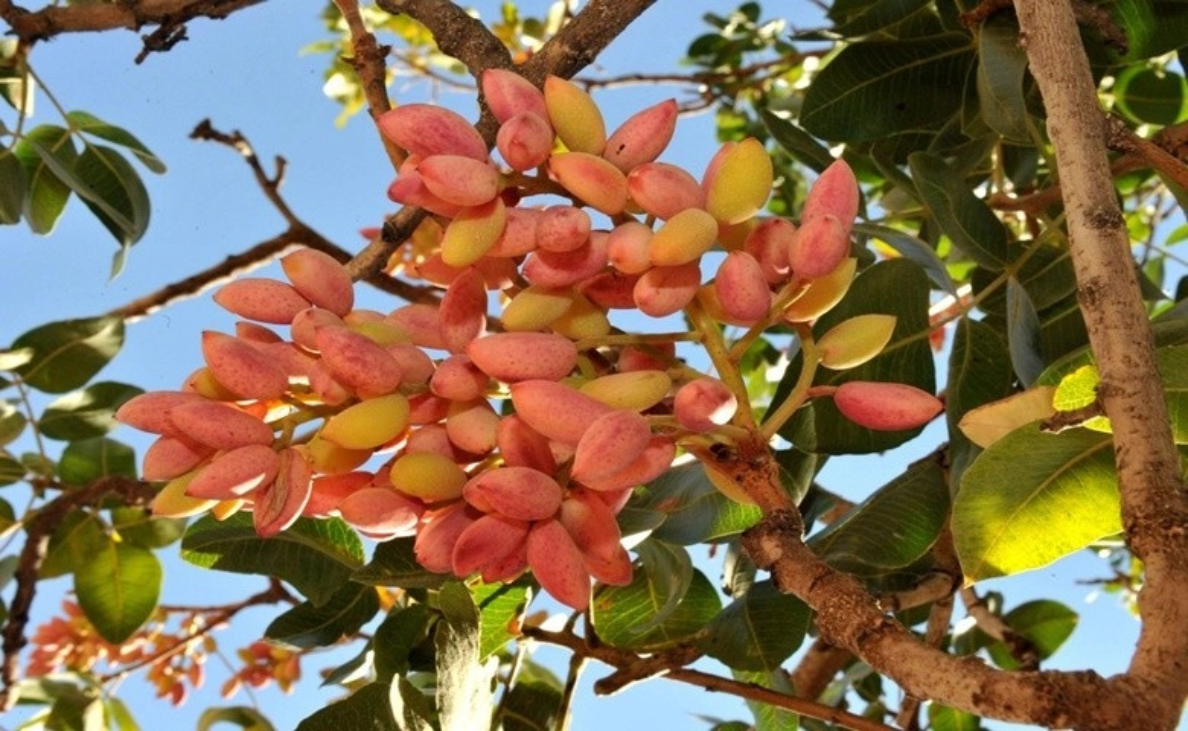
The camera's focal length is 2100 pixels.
Input: Determine the length of the unripe pistachio seen at column 885, row 405. Measure in centimeters.
Output: 2.1 centimeters
Input: How wide is the glossy green leaf seen at column 888, row 366 where the fingers would close on it, in centimeters?
Output: 3.4 centimeters
Input: Give me the direct distance from the unripe pistachio seen at column 885, row 405 to the glossy green leaf seen at column 888, row 366. Measure in centimeters.
Output: 14.0 centimeters
